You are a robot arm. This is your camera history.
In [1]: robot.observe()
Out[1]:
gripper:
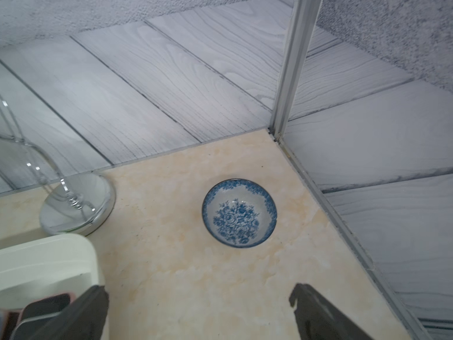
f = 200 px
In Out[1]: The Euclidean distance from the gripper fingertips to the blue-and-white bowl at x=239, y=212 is 25.7 cm.
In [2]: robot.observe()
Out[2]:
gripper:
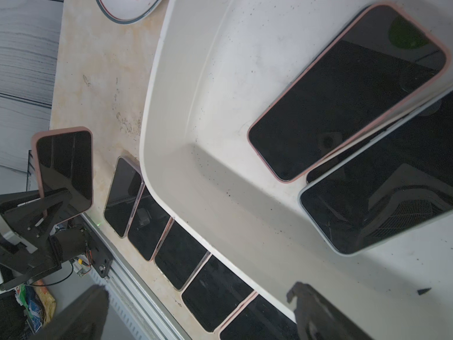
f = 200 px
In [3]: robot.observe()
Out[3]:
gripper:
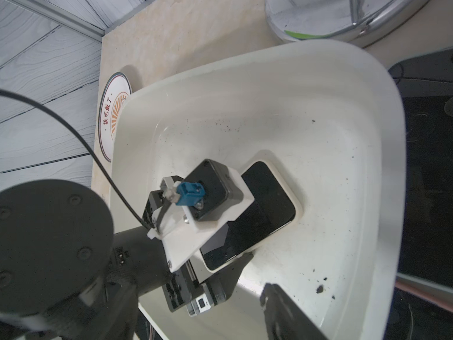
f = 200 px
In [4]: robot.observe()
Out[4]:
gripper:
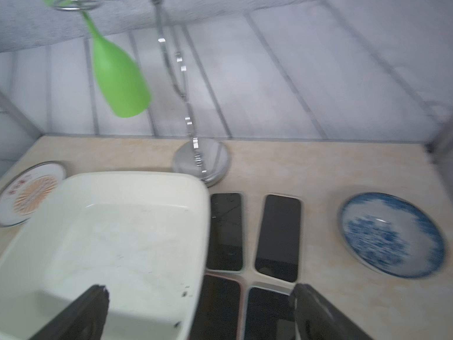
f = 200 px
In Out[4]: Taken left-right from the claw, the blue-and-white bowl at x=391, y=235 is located 27.6 cm right.
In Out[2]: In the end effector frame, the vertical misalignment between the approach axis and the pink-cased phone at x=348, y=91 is 7.0 cm up.
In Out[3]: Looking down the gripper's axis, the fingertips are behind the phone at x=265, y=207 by 10.5 cm.
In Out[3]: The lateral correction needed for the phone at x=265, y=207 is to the right.
